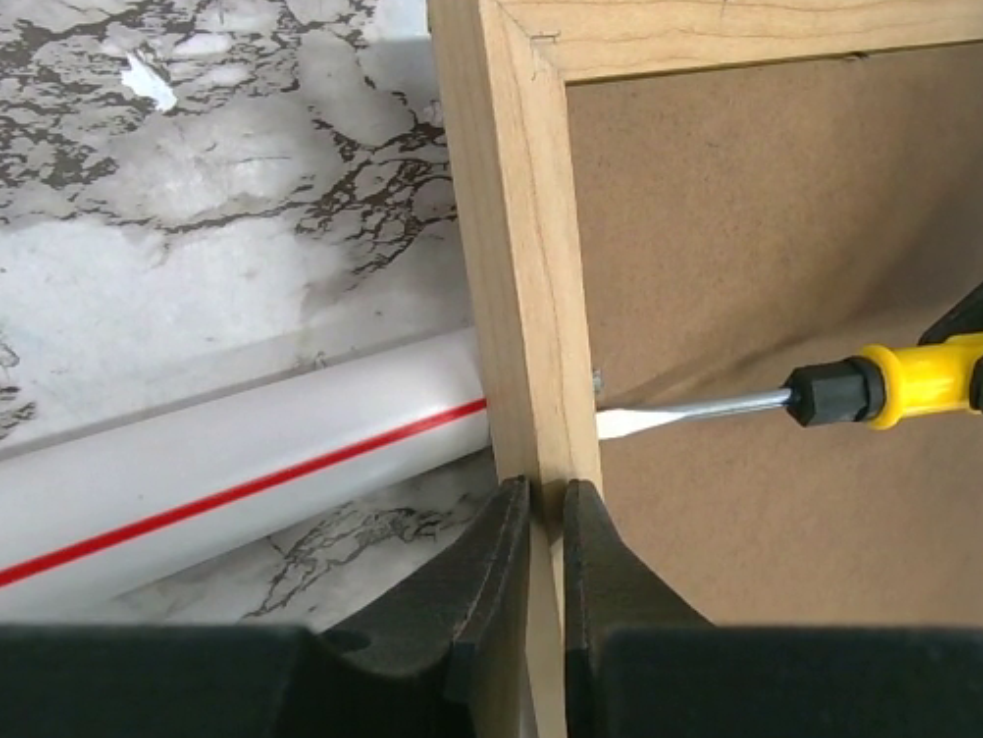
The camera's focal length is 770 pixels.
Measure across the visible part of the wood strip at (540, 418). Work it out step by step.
Real size ≈ 2.0 cm
Edges: (492, 426), (593, 411)
Size in pixels = √((593 - 492)² + (426 - 411)²) = 102 px
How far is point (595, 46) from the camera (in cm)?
13.3
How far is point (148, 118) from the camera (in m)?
0.129
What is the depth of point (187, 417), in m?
0.126
